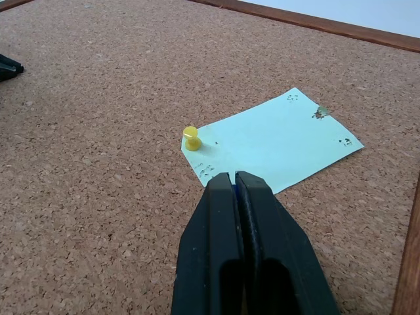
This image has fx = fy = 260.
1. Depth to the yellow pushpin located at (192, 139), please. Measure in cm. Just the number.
11.4
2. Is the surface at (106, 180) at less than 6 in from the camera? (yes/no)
yes
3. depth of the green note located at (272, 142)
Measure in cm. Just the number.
12.5
